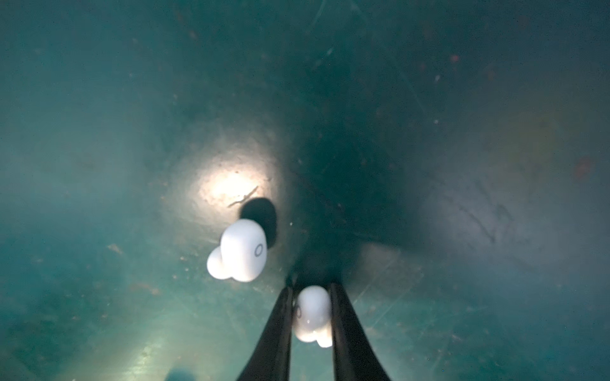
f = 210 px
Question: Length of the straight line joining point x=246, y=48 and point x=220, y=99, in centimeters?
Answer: roughly 1.6 centimeters

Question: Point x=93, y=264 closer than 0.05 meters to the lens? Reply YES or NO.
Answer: NO

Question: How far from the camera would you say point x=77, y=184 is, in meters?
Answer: roughly 0.083 meters

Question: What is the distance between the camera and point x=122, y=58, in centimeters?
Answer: roughly 6.4 centimeters

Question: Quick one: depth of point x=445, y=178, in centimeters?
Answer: roughly 7.1 centimeters

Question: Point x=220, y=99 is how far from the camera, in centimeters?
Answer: roughly 6.6 centimeters

